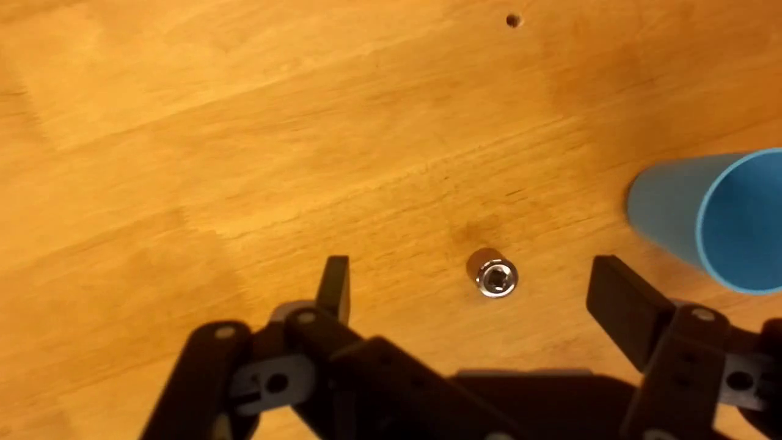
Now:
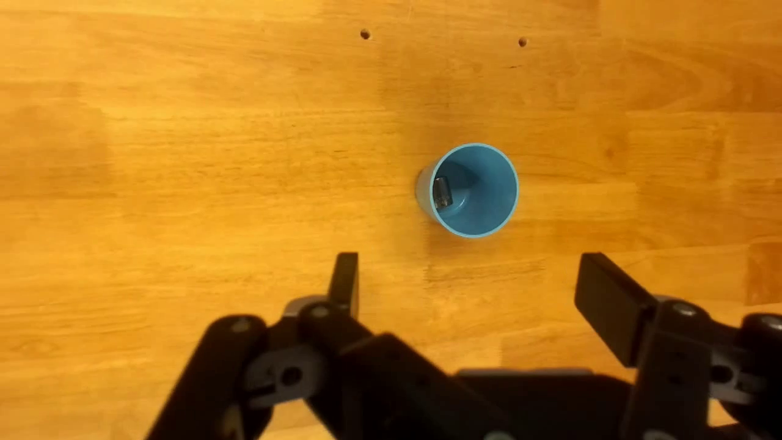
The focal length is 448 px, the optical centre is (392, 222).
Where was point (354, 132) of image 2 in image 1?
[527, 161]
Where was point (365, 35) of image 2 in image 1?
[514, 22]
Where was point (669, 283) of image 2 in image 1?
out of view
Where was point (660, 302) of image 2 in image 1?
on the gripper
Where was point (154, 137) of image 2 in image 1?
[283, 246]
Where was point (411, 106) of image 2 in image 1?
[599, 101]
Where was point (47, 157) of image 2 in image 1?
[176, 303]
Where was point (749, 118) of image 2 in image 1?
out of view
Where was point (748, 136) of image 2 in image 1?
out of view
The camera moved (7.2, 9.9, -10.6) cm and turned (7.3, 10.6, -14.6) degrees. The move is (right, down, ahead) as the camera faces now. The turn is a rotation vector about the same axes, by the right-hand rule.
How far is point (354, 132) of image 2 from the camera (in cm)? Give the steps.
Match in image 1: (527, 161)
Lens distortion: small
Corrected for the turn = (527, 161) rotated by (-7.3, -10.6, 14.6) degrees = (444, 243)
Shift in y = 243 − 132 = 111 px
Pixels from centre = 243 − 222 = 21 px
Depth = (focal length × move down − pixels from centre × move ahead) / shift = (448 × 9.9 − 21 × (-10.6)) / 111 = (4435.2 − (-222.6)) / 111 = 4657.8 / 111 = 42.0 cm
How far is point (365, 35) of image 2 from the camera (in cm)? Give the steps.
Match in image 1: (514, 22)
Lens distortion: small
Corrected for the turn = (514, 22) rotated by (-7.3, -10.6, 14.6) degrees = (461, 117)
Shift in x = 461 − 365 = 96 px
Pixels from centre = 461 − 392 = 69 px
Depth = (focal length × move right − pixels from centre × move ahead) / shift = (448 × 7.2 − 69 × (-10.6)) / 96 = (3225.6 − (-731.4)) / 96 = 3957 / 96 = 41.2 cm
